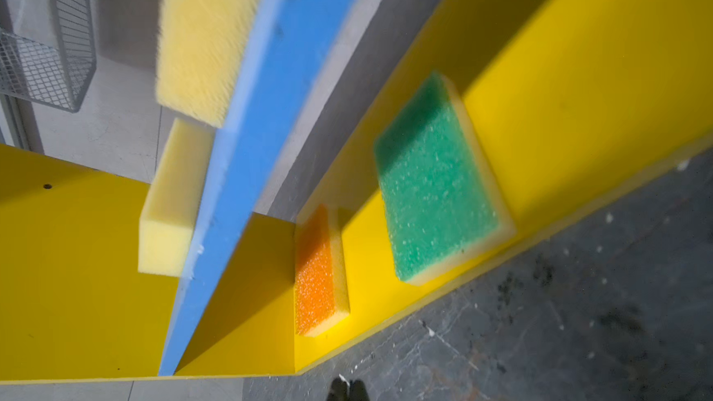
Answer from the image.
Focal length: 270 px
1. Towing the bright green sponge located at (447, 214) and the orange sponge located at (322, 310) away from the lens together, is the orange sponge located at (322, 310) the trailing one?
no
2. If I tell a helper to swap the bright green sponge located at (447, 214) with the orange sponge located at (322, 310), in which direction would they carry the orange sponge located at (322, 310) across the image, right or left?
right
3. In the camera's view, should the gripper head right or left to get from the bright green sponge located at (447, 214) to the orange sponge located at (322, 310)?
left
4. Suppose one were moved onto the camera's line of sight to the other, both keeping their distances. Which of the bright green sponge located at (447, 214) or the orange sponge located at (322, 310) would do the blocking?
the bright green sponge
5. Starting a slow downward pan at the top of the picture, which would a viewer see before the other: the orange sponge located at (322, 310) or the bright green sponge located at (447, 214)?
the bright green sponge
